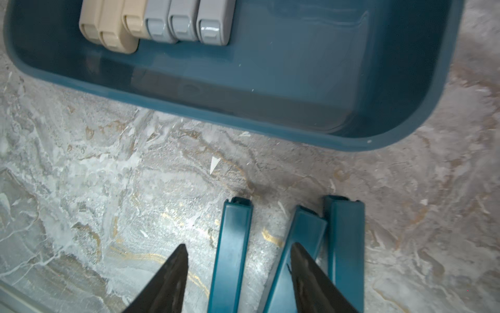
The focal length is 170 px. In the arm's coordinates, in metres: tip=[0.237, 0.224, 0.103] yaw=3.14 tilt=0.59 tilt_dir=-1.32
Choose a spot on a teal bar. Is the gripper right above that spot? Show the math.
Teal bar: pixel (237, 212)
Spot straight below the gripper: (253, 223)
Gap right in the picture ~ -0.015 m
Gap up in the picture ~ 0.009 m
Picture right, in the arm's axes = (cos(yaw), sin(yaw)) = (cos(3.14), sin(3.14)) = (-1.000, 0.002)
Picture up, in the arm's axes = (-sin(yaw), cos(yaw)) = (-0.002, -1.000)
Move = gap right * picture right + gap up * picture up = -0.015 * (-1.000, 0.002) + 0.009 * (-0.002, -1.000) = (0.015, -0.009) m
Goal = tip + move = (0.237, 0.224) + (0.015, -0.009) = (0.252, 0.215) m
Length of the move = sqrt(0.015**2 + (-0.009)**2) = 0.017 m
Lined up (within 0.02 m)? 0.017 < 0.02, so yes
